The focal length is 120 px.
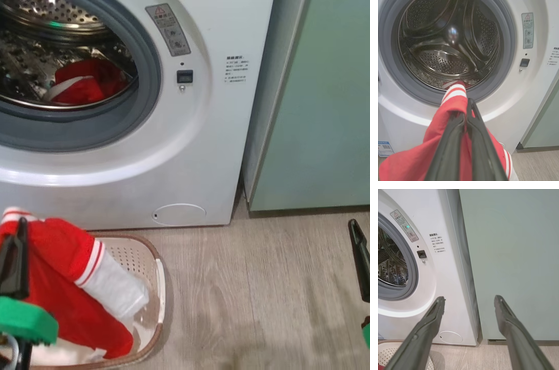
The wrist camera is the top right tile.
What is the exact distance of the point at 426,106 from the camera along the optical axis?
1.315 feet

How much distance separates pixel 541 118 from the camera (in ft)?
1.501

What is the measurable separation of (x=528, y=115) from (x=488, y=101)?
156 mm

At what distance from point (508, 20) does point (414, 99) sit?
0.334 metres

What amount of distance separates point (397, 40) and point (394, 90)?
0.459ft

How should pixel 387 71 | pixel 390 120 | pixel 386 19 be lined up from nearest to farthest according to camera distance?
pixel 386 19 → pixel 387 71 → pixel 390 120

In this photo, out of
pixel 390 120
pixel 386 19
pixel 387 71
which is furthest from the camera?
pixel 390 120

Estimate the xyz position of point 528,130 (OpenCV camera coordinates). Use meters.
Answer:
(0.253, 0.171, 0.526)

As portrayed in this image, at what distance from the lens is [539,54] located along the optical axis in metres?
0.311

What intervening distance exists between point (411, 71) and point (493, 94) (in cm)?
27.1

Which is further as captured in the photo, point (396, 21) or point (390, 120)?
point (390, 120)

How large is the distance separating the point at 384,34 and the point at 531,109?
0.462 m

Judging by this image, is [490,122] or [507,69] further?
[490,122]

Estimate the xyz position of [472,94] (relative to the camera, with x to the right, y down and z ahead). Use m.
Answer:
(0.012, 0.013, 0.399)

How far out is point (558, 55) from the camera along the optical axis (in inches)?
12.01

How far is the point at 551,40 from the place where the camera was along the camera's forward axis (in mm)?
281

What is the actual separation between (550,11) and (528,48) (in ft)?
0.291

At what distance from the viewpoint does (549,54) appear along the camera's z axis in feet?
0.990

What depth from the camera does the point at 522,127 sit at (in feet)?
1.540

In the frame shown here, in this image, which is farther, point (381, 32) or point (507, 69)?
point (507, 69)

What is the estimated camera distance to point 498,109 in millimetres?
422

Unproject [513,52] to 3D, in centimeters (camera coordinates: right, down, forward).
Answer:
(11.4, -9.7, 31.1)

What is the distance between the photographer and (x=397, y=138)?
1.515 feet
